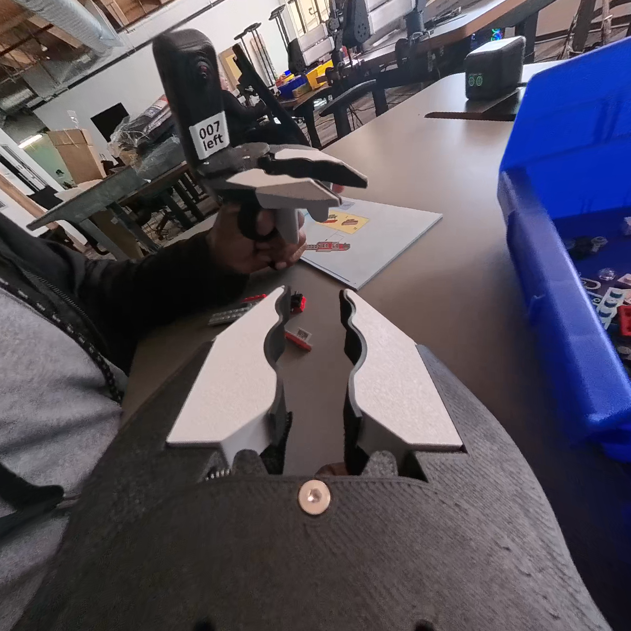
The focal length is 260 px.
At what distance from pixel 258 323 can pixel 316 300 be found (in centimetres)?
16.6

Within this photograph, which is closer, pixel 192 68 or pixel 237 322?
pixel 237 322

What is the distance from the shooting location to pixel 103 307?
335 mm

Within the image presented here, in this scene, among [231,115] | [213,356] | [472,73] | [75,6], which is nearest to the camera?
[213,356]

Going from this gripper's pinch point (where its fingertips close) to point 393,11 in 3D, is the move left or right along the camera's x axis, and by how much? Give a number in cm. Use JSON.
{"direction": "right", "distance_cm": 27.7}

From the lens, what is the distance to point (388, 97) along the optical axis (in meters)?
3.714

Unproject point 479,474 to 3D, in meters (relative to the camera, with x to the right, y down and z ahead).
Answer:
(0.036, 0.035, 0.058)

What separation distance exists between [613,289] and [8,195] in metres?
6.306

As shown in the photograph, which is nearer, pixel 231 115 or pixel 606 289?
pixel 606 289

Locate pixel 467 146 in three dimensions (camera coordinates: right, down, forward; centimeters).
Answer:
(20.2, -22.5, 35.1)

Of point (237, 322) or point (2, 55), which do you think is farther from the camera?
point (2, 55)

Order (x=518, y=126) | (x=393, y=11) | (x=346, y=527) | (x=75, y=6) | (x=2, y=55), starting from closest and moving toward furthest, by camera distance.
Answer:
(x=346, y=527) → (x=518, y=126) → (x=393, y=11) → (x=75, y=6) → (x=2, y=55)

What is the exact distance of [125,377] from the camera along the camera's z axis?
1.040ft

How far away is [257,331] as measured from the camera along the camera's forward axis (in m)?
0.100

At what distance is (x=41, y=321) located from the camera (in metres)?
0.240

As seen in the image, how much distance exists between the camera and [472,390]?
157mm

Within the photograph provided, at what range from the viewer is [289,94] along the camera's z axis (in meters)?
2.316

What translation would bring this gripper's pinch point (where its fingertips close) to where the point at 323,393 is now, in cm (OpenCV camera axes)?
(0.7, 7.2, 4.3)

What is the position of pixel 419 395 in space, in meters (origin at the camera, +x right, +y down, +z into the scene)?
(0.030, 0.023, 0.076)

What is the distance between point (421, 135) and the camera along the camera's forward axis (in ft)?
1.421

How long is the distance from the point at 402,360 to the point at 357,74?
5.884 ft

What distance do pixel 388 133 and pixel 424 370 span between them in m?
0.561

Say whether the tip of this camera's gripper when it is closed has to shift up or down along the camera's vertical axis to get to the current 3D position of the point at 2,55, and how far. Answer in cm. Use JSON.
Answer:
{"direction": "up", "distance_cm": 412.6}

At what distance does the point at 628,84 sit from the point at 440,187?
16.2cm

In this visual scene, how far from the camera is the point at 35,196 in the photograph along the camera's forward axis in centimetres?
215.7

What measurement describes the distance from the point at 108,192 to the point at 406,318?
1.999 m

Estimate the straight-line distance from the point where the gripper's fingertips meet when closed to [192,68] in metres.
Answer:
0.202
